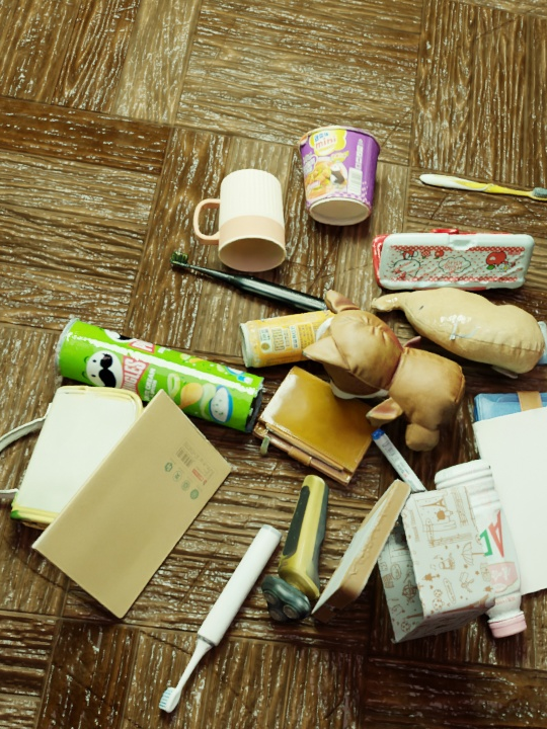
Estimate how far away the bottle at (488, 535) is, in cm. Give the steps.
Edge pixels: (458, 464), (514, 634)
True size across the view ≈ 20.6 cm
Apparent size = √((514 - 458)² + (634 - 464)²) = 179 px
Focal length ≈ 930 px
Depth = focal length · true size / apparent size = 930 · 20.6 / 179 = 107.0 cm
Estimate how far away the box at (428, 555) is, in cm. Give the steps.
Edge pixels: (317, 601), (493, 601)
True size across the view ≈ 18.7 cm
Apparent size = 493 - 317 = 176 px
Depth = focal length · true size / apparent size = 930 · 18.7 / 176 = 98.8 cm
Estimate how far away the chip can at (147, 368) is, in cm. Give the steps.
Edge pixels: (59, 344), (260, 406)
True size across the view ≈ 24.7 cm
Apparent size = √((260 - 59)² + (406 - 344)²) = 210 px
Depth = focal length · true size / apparent size = 930 · 24.7 / 210 = 109.4 cm
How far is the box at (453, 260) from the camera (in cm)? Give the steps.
Edge pixels: (372, 260), (530, 260)
True size across the view ≈ 20.6 cm
Apparent size = 530 - 372 = 158 px
Depth = focal length · true size / apparent size = 930 · 20.6 / 158 = 121.3 cm
